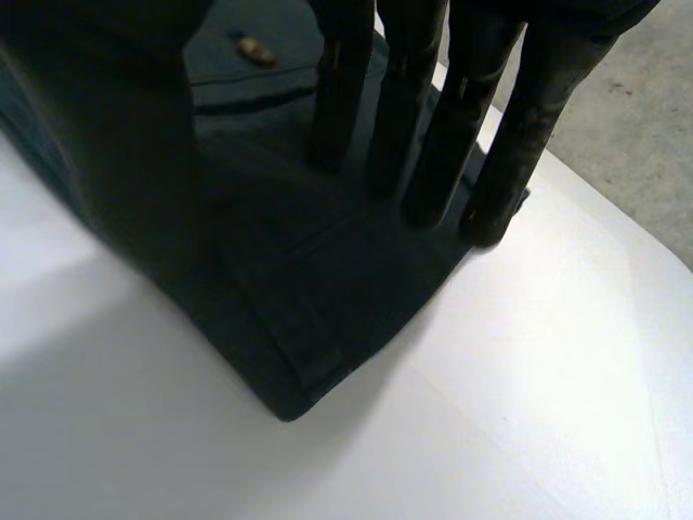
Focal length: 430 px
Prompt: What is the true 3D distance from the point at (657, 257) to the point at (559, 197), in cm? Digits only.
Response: 16.3

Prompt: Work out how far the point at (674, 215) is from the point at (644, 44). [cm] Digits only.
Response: 21.7

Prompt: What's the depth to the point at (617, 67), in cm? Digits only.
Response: 52.3

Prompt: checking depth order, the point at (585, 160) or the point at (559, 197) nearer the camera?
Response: point at (559, 197)

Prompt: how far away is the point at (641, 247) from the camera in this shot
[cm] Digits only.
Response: 48.0

